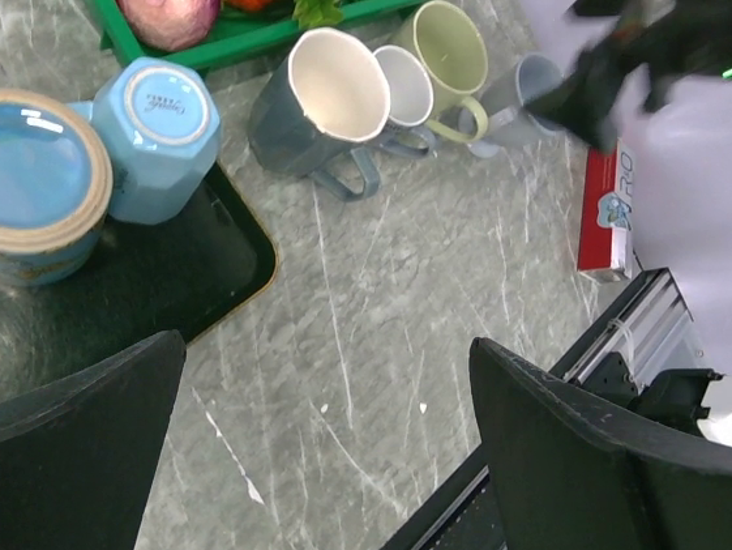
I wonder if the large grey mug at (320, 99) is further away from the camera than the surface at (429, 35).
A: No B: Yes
A
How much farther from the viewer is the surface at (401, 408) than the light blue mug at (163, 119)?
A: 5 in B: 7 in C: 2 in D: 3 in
B
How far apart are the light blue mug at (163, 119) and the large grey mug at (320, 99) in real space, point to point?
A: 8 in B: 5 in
B
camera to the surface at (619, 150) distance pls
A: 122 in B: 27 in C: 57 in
B
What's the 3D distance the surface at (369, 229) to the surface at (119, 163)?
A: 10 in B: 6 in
A
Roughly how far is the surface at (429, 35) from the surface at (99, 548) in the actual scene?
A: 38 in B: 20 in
B
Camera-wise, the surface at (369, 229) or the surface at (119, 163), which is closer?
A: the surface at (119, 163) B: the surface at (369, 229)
A
